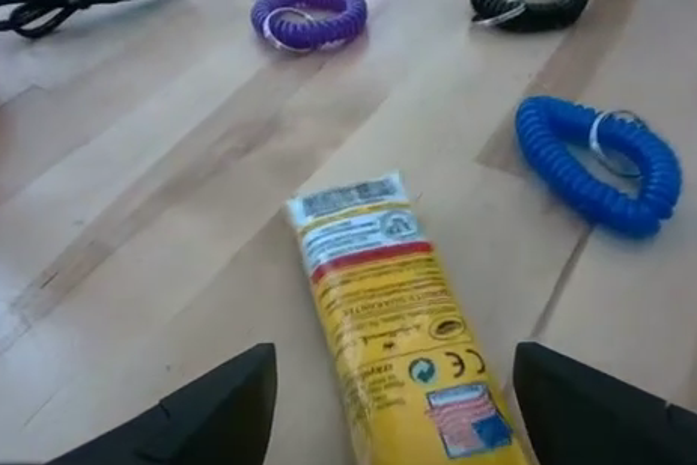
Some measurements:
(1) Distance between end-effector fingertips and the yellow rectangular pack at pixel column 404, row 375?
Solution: 1.1 centimeters
